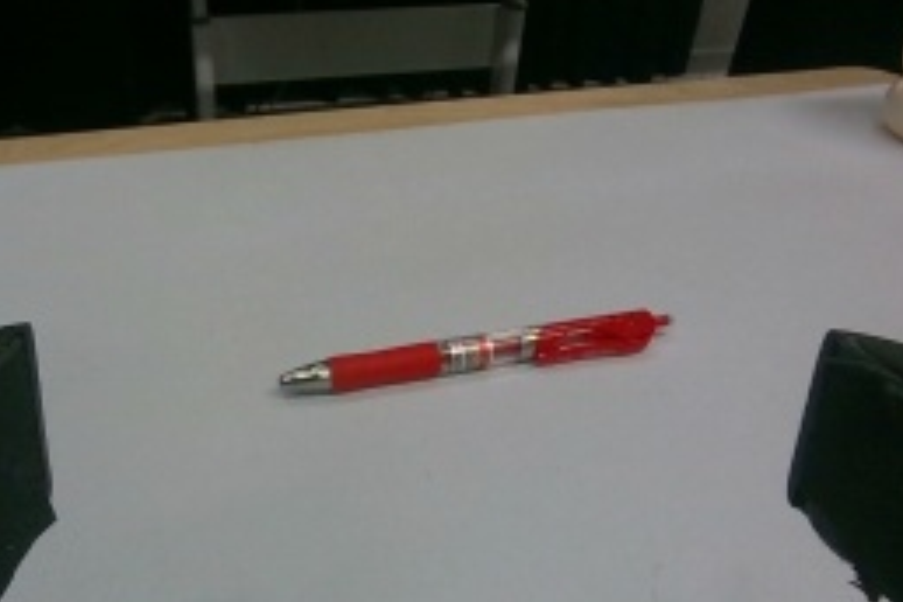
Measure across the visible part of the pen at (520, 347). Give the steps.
Real size ≈ 14.0 cm
Endpoints: (281, 382), (658, 328)
Size in pixels = √((658 − 281)² + (382 − 328)²) = 381 px
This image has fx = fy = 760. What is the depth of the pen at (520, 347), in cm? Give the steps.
Distance from the camera = focal length × real size / size in pixels = 760 × 14.0 / 381 = 27.9 cm
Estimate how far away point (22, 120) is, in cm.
179.5
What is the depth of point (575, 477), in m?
0.228
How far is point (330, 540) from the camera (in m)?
0.206
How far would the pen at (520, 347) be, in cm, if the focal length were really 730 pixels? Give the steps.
Distance from the camera = focal length × real size / size in pixels = 730 × 14.0 / 381 = 26.8 cm
